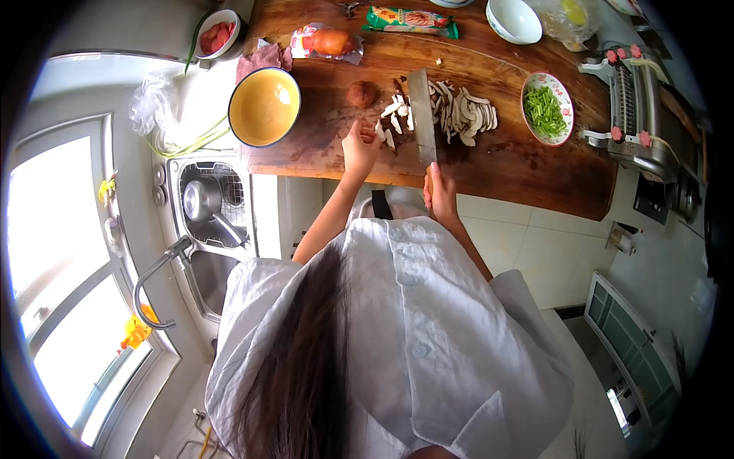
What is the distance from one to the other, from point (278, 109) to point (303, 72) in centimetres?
10.4

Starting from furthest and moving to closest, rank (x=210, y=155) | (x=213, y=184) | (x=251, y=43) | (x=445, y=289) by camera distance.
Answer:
(x=213, y=184), (x=210, y=155), (x=251, y=43), (x=445, y=289)

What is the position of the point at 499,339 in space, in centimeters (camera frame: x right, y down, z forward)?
(11.8, 10.1, 16.4)

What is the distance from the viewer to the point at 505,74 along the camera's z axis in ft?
1.303

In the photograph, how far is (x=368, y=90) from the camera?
42.7 cm

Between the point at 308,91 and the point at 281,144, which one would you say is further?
the point at 281,144

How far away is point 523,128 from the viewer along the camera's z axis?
0.443 meters

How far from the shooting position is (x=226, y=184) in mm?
711

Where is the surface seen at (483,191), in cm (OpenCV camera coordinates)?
(28.0, -7.7, 50.1)

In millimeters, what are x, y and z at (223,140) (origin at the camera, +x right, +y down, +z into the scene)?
(-393, -233, 534)

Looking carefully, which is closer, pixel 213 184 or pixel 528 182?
pixel 528 182

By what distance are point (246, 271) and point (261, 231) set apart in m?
0.405

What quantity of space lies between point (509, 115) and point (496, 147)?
0.296 feet

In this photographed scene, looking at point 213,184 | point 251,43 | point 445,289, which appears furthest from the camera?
point 213,184

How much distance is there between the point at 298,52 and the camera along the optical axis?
1.341 ft

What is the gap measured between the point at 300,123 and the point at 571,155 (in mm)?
721

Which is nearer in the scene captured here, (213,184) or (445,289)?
(445,289)

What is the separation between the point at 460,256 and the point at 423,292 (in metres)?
0.069

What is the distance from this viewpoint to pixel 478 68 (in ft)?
1.321

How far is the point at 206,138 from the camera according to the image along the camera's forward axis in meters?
0.532

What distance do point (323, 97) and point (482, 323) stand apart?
502mm

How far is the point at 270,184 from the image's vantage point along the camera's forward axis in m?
0.595

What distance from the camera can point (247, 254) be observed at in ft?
2.212
